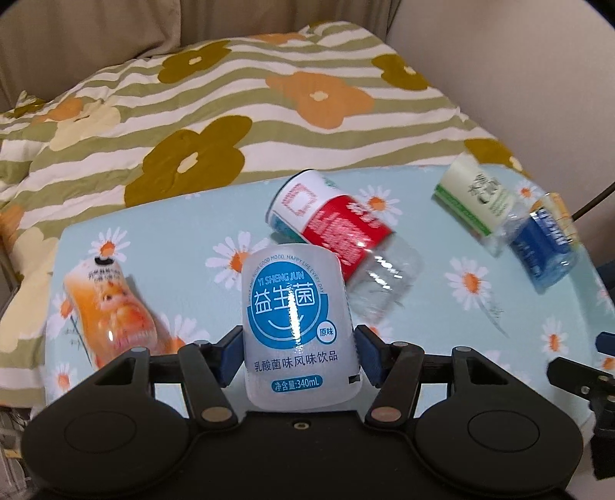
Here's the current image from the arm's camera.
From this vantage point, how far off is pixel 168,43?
Roughly 0.749 meters from the viewpoint.
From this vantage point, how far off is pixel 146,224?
Roughly 0.255 meters from the viewpoint.
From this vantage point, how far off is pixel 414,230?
Roughly 0.278 meters from the viewpoint.
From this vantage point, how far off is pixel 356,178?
Roughly 0.303 meters from the viewpoint.
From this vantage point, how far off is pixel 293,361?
Roughly 0.114 meters from the viewpoint.
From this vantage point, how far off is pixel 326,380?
Roughly 0.114 meters from the viewpoint.
